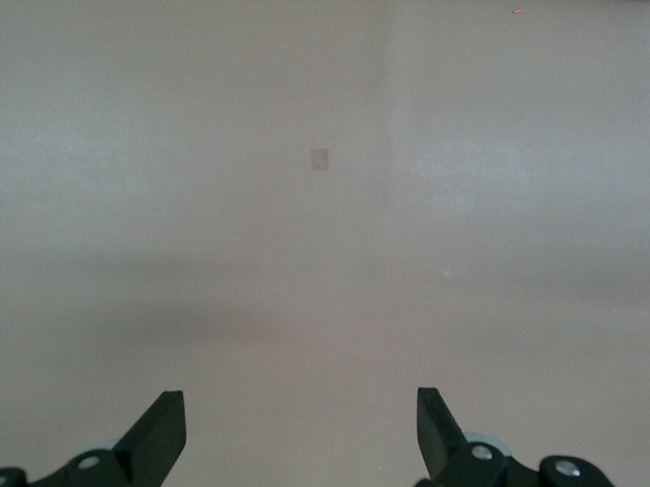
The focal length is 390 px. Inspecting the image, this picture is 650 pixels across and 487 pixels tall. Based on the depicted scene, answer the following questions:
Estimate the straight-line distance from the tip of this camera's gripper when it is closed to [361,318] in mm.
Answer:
418

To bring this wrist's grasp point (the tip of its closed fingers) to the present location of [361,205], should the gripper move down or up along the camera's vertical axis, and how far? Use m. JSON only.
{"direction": "up", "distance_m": 0.122}

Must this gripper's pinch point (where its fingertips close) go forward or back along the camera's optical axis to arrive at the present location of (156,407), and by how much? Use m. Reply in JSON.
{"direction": "back", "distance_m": 0.029}

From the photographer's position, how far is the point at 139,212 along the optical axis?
0.548m

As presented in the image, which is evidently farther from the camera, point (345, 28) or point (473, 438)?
point (473, 438)

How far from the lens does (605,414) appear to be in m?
0.606

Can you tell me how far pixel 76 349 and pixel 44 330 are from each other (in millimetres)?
53

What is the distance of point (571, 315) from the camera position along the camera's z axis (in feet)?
1.923

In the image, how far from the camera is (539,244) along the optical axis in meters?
0.572

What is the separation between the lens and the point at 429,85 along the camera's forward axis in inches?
21.31

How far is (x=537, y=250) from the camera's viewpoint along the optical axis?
1.880ft

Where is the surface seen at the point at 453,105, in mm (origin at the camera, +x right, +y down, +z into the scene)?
(174, -199, 546)

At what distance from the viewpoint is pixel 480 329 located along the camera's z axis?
584 mm

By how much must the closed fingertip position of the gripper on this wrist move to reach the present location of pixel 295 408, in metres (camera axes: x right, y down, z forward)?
(-0.039, 0.179, 0.424)

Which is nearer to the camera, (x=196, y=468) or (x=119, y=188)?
(x=119, y=188)

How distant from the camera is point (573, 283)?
1.905 feet

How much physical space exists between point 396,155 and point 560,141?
23.6 centimetres

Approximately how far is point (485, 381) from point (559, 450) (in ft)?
0.551

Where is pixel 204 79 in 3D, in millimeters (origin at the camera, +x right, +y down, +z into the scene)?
(-167, -228, 530)

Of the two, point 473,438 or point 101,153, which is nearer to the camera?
point 101,153

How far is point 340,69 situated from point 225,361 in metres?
0.445

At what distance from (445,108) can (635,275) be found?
0.380m

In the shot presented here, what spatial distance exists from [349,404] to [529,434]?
286 mm

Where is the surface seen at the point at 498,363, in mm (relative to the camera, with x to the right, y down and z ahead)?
(257, 175, 591)

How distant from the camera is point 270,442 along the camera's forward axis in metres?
0.593
